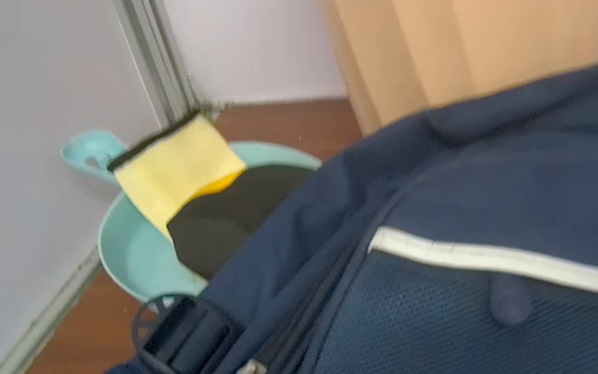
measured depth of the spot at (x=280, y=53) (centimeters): 50.9
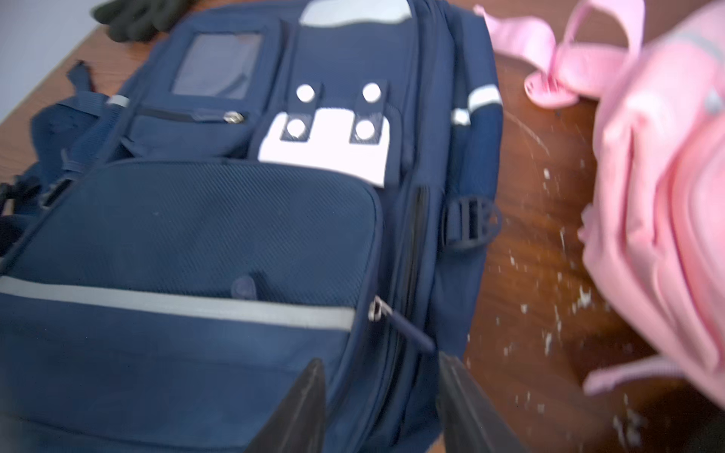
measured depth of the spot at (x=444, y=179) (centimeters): 19.7
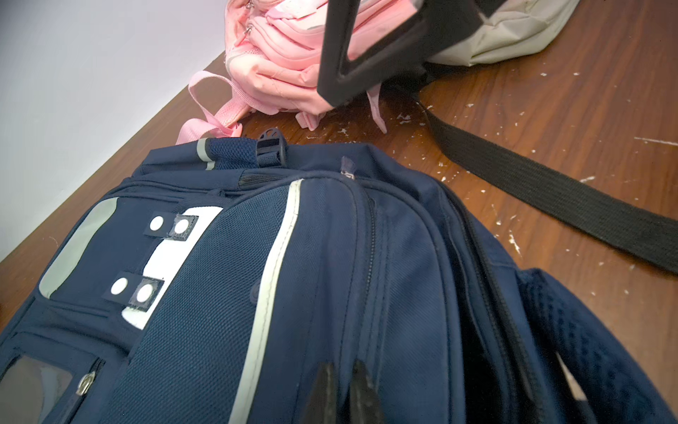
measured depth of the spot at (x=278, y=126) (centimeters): 29.9
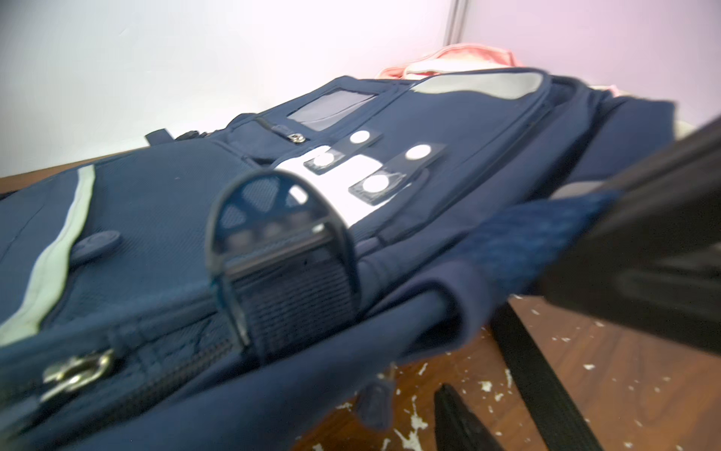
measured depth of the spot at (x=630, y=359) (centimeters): 18.2
